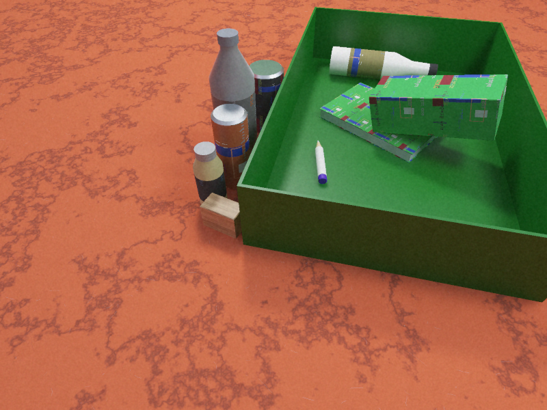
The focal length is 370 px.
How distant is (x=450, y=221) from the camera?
0.41 m

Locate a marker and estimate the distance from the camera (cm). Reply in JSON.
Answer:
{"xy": [321, 164], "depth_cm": 62.8}

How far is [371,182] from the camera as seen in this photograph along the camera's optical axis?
0.62 metres

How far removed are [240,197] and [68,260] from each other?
10.58 inches

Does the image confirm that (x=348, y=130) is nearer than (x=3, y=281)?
No

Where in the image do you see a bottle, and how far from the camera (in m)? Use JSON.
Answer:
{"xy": [208, 171], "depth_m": 0.526}

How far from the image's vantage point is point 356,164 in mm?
649

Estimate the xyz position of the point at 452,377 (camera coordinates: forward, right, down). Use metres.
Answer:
(0.410, 0.200, 0.193)

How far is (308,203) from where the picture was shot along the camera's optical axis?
1.443 feet

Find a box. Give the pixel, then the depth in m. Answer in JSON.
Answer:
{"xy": [439, 105], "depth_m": 0.580}

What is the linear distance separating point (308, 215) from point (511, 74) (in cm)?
51.9

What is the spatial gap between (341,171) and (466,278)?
25.9 cm

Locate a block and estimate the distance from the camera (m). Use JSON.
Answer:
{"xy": [221, 214], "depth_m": 0.516}

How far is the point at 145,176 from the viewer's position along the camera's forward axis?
0.63 meters

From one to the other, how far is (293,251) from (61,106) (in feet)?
2.02

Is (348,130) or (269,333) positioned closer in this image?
(269,333)

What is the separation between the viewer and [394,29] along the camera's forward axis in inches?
32.73

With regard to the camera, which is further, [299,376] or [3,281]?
[3,281]

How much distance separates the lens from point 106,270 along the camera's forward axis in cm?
50.6

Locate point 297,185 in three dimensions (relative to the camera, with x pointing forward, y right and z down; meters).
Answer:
(0.614, 0.041, -0.033)

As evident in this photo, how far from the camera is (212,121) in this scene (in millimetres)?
522
